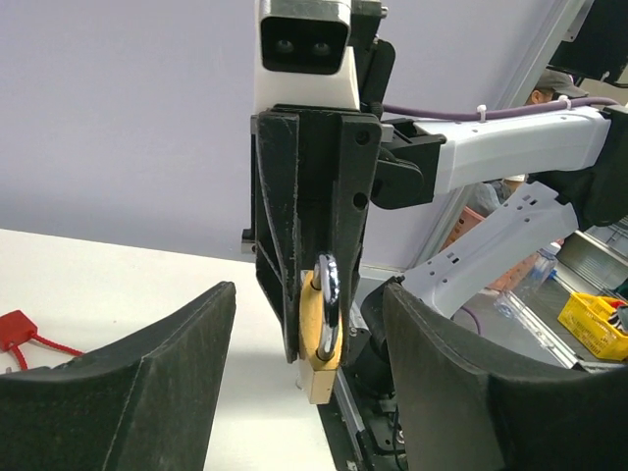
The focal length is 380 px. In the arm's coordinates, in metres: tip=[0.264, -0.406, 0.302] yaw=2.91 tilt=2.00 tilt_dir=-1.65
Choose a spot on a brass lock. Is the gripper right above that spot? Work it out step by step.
Brass lock: pixel (321, 367)
Where the gripper would land: (306, 288)
Offset right in the image ≈ 0.013 m
Offset up in the image ≈ -0.017 m
Image right, in the arm's axes = (cos(yaw), sin(yaw)) = (cos(2.91), sin(2.91)) = (-0.973, 0.230)
Image up, in the arm's axes = (-sin(yaw), cos(yaw)) = (-0.230, -0.973)
Move = offset right × image right + offset up × image up = 0.013 × (-0.973, 0.230) + (-0.017) × (-0.230, -0.973) = (-0.009, 0.020) m
Target = tip + move = (0.264, -0.406) + (-0.009, 0.020) = (0.255, -0.386) m
Distance to move = √((-0.009)² + 0.020²) = 0.022 m
Lined up (within 0.02 m)? 0.022 ≥ 0.02, so no
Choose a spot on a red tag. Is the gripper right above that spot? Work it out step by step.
Red tag: pixel (18, 329)
Where the gripper would land: (306, 288)
Offset right in the image ≈ -0.234 m
Offset up in the image ≈ 0.189 m (as if seen from straight overhead; perspective puts the point's pixel below the landing spot)
Image right, in the arm's axes = (cos(yaw), sin(yaw)) = (cos(2.91), sin(2.91)) = (-0.973, 0.230)
Image up, in the arm's axes = (-sin(yaw), cos(yaw)) = (-0.230, -0.973)
Move = offset right × image right + offset up × image up = -0.234 × (-0.973, 0.230) + 0.189 × (-0.230, -0.973) = (0.184, -0.238) m
Target = tip + move = (0.264, -0.406) + (0.184, -0.238) = (0.448, -0.644) m
Distance to move = √(0.184² + (-0.238)²) = 0.301 m
Lined up (within 0.02 m)? 0.301 ≥ 0.02, so no
